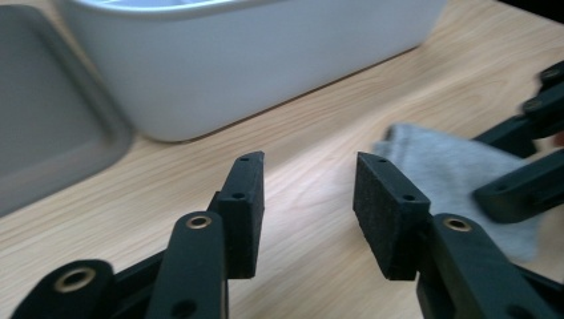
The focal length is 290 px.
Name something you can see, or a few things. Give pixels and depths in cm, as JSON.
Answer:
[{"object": "sock", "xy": [459, 173], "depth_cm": 13.0}]

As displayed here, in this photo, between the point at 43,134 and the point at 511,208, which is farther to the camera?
the point at 43,134

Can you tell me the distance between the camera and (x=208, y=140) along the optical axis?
17.7 centimetres

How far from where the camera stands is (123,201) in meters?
0.143

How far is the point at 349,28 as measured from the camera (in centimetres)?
19.3

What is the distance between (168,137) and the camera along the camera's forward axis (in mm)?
164

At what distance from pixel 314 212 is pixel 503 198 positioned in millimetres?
83

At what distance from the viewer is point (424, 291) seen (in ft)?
0.219

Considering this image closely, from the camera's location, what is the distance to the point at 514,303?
46mm

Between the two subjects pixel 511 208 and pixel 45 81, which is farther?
pixel 45 81

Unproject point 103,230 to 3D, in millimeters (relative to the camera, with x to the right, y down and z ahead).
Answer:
(-83, 33, 132)

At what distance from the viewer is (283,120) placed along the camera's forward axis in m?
0.197

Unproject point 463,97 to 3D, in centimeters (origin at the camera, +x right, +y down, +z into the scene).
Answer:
(15.1, -5.2, 23.8)

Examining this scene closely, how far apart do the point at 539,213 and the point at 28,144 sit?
0.254 meters

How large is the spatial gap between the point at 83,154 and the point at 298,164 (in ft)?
0.395

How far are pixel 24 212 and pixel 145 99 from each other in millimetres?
77

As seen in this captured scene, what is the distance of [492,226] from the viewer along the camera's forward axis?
0.394 ft

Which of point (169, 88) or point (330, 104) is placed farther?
point (330, 104)
